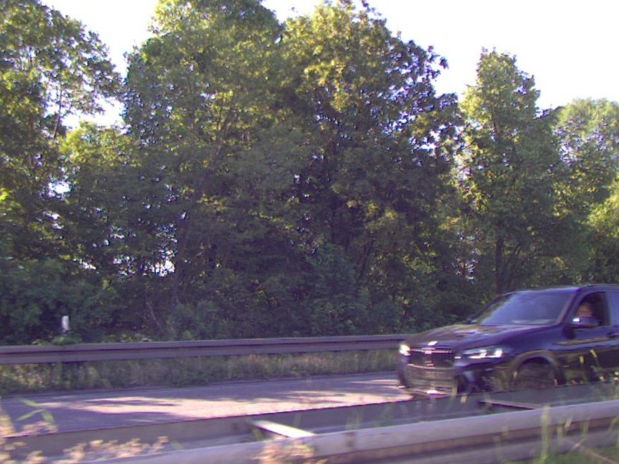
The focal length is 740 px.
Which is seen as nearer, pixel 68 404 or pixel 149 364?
pixel 68 404

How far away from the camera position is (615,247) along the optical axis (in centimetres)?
6317

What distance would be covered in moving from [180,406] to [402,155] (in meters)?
13.8

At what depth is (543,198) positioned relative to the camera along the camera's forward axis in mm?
23522

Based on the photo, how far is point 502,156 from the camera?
25835 millimetres

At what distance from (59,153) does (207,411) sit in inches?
1306

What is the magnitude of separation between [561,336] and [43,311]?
10.9 meters

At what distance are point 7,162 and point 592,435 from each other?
37.4 m

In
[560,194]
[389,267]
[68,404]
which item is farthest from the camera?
[560,194]

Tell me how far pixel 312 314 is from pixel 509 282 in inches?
348

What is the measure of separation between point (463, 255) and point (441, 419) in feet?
200

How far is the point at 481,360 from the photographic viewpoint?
33.5 feet

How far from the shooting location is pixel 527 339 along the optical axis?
387 inches

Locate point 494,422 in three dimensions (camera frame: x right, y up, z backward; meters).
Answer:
(1.09, -1.10, -4.56)

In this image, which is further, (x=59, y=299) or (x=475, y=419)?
(x=59, y=299)

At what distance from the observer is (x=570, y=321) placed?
1037cm

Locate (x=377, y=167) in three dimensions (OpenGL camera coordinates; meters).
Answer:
(1.89, 1.76, -21.94)

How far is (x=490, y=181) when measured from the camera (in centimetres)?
2420

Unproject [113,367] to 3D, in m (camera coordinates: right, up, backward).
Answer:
(-3.57, -2.37, -13.12)

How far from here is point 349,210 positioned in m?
27.0

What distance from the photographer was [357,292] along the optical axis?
68.5 ft

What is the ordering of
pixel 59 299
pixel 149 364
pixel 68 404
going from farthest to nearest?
pixel 59 299 → pixel 149 364 → pixel 68 404

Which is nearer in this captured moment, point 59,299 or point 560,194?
point 59,299
